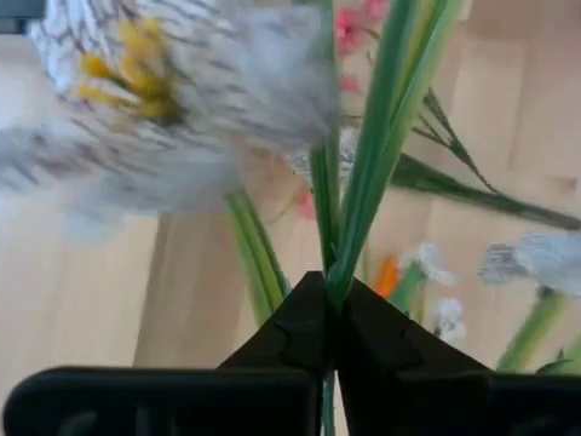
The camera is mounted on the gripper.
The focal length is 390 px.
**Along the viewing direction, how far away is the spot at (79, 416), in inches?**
1.4 inches

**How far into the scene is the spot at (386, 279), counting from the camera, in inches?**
12.4 inches

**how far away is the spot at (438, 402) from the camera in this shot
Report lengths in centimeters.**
4.3 centimeters

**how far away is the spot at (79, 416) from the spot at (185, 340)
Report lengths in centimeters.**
34.2 centimeters

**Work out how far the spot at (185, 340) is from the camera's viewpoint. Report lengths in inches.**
14.0 inches

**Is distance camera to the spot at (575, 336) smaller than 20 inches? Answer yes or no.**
Yes

